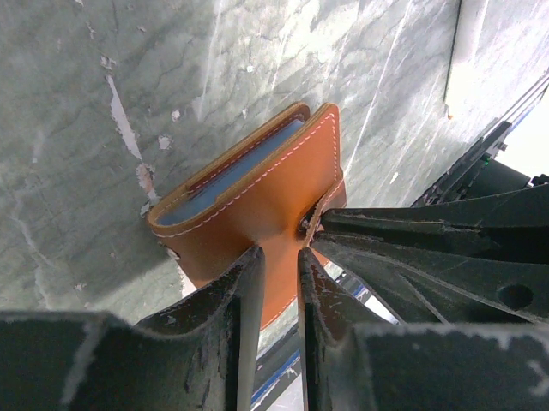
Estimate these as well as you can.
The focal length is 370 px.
For the fingers to line up with the wallet, the hand should shift 0.7 cm left.
